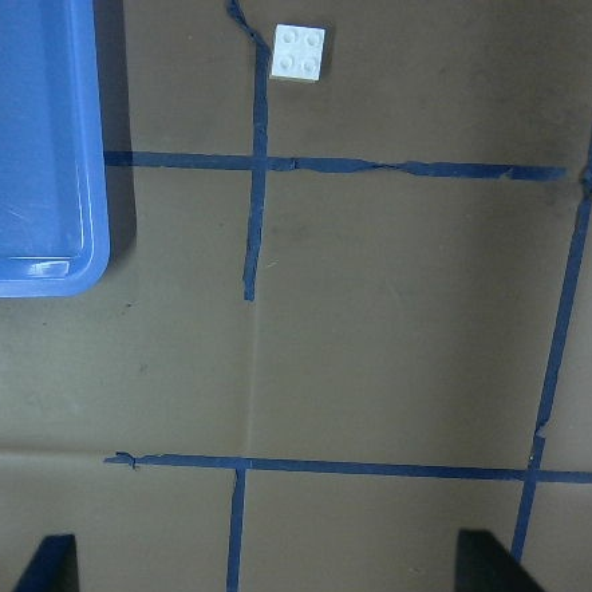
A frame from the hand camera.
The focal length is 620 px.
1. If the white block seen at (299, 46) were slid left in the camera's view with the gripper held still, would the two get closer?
Yes
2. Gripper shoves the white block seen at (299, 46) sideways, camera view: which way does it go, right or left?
Right
